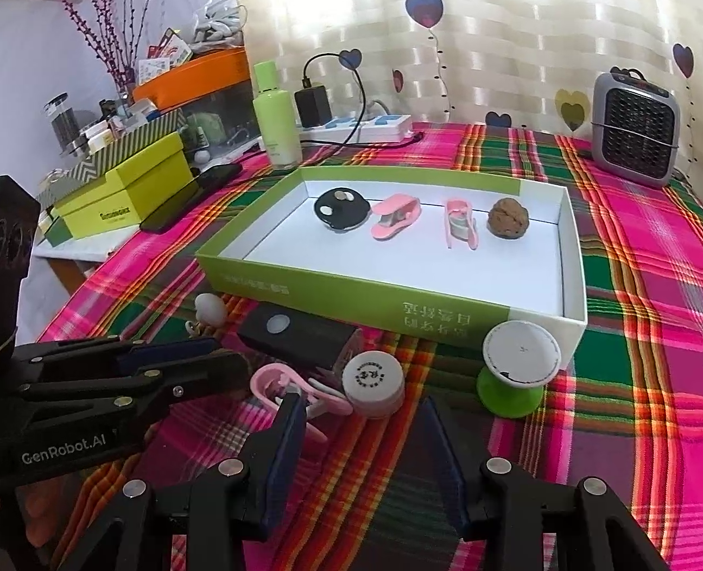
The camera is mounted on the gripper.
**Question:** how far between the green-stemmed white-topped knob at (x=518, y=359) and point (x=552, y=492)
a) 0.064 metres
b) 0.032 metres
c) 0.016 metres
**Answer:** a

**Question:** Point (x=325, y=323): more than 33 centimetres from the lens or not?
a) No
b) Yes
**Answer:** a

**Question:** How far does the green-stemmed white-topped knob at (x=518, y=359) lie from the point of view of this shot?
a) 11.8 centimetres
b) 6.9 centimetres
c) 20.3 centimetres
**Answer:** a

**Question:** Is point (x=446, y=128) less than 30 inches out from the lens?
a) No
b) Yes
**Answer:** b

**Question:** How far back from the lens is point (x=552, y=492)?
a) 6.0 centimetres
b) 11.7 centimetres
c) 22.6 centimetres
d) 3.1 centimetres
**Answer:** a

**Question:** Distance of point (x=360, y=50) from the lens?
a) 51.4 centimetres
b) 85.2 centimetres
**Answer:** a

